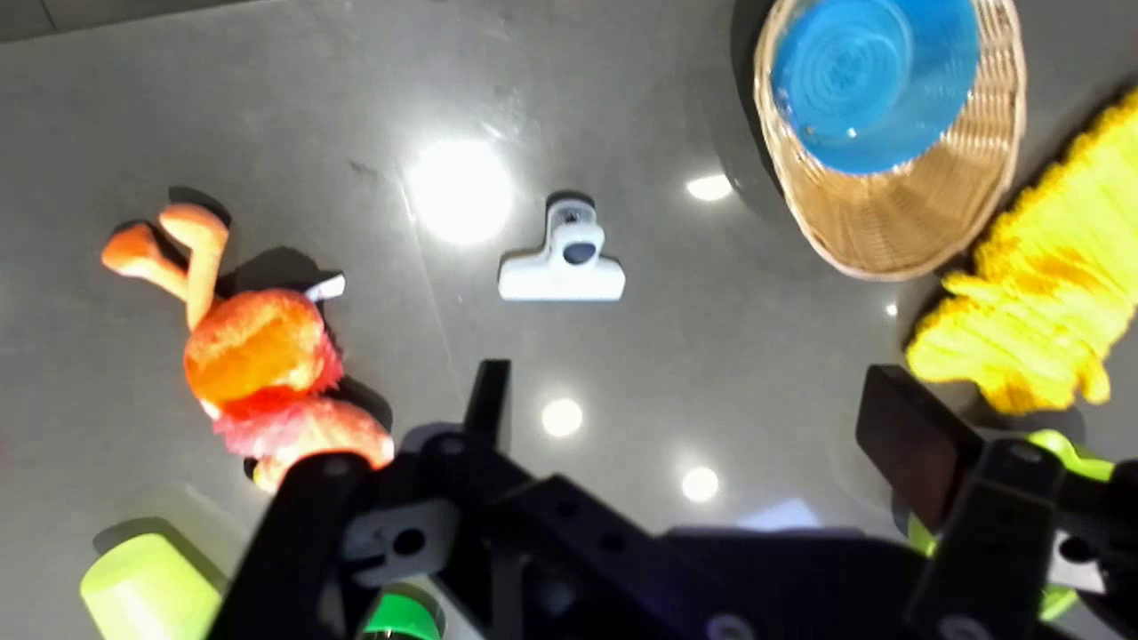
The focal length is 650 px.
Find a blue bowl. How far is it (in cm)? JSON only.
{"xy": [854, 79], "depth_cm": 43.0}
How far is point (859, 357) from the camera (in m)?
0.553
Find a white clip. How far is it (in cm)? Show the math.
Pixel: (562, 272)
Edges: (561, 191), (561, 300)
Span in the image = 300 - 191 = 109 px
True span ≈ 7.5 cm
Distance from the camera = focal length · true span / span in the image = 650 · 7.5 / 109 = 44.7 cm
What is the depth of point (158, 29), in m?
0.354
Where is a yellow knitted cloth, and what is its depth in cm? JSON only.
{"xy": [1049, 276], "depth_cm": 51.3}
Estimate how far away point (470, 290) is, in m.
0.456
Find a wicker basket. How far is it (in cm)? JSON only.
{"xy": [897, 230], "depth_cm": 46.0}
